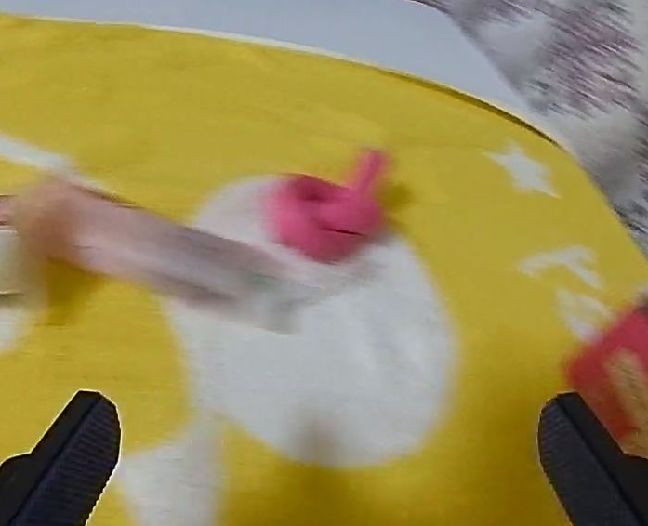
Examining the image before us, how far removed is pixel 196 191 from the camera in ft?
0.889

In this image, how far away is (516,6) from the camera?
0.525 m

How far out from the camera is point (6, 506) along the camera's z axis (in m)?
0.072

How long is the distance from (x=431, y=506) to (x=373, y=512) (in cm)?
2.6

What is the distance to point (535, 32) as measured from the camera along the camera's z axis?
509 mm

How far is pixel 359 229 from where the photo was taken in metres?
0.272

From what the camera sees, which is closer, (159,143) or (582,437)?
(582,437)

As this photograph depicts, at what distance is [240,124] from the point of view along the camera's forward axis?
1.046 feet

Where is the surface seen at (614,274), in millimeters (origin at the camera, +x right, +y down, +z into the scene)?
(205, 10, 368)

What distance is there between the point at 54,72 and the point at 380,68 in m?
0.241

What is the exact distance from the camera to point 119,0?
36.7 centimetres

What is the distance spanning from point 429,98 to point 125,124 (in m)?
0.237

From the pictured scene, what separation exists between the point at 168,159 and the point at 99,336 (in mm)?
111

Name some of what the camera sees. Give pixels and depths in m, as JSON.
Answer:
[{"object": "knotted pink toy", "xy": [334, 210], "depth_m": 0.265}, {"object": "yellow cloth", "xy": [228, 516], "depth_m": 0.179}, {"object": "pinkish tube", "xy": [170, 250], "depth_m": 0.233}, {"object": "box", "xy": [643, 401], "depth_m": 0.235}]

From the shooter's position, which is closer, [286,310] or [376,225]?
[286,310]

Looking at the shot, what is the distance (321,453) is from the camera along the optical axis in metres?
0.208

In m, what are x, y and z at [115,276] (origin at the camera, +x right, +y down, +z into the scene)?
(-0.085, 0.006, 0.223)

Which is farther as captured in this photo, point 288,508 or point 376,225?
point 376,225
